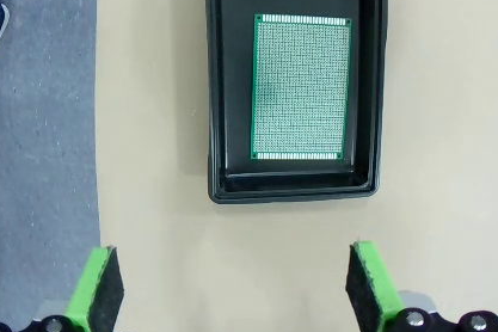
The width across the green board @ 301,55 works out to 79 mm.
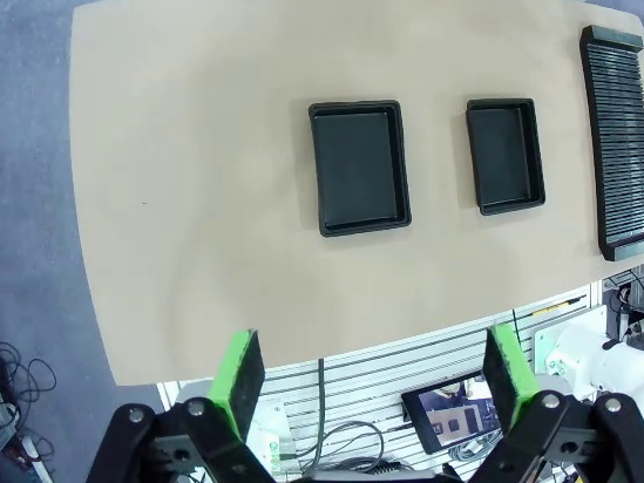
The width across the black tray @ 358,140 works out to 130 mm.
